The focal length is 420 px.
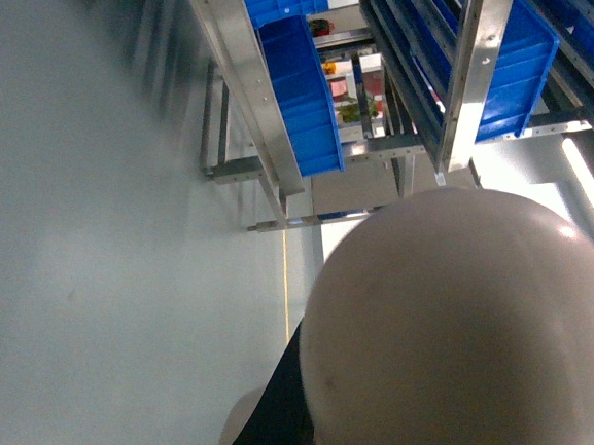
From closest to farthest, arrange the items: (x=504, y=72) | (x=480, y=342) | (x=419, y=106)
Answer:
(x=480, y=342), (x=504, y=72), (x=419, y=106)

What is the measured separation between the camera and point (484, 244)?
76 mm

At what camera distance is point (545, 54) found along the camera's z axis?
3.346ft

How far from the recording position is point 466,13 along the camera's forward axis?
0.875 metres

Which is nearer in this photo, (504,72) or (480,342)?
(480,342)

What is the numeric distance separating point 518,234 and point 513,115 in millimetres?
1316

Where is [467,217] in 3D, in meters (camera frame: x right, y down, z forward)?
(0.034, -0.001, 0.081)

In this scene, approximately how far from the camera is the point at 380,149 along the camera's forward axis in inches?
57.49

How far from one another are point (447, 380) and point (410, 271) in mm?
20

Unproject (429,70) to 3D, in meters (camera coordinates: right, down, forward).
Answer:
(0.419, -0.482, 1.297)

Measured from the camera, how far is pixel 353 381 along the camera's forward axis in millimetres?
77

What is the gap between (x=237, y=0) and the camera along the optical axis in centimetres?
82.6

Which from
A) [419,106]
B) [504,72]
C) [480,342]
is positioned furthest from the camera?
[419,106]

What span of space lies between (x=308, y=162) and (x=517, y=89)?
631 millimetres

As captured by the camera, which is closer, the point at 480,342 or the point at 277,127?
the point at 480,342

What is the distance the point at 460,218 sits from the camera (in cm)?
8.1

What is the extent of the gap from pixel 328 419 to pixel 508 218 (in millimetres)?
53

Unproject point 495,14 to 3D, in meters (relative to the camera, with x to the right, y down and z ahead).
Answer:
(0.425, -0.446, 0.874)

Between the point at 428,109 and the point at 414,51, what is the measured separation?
19.7 centimetres

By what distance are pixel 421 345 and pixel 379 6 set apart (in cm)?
190.9

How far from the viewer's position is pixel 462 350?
0.233 feet

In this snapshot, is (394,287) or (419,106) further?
(419,106)

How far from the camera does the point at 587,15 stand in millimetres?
1336
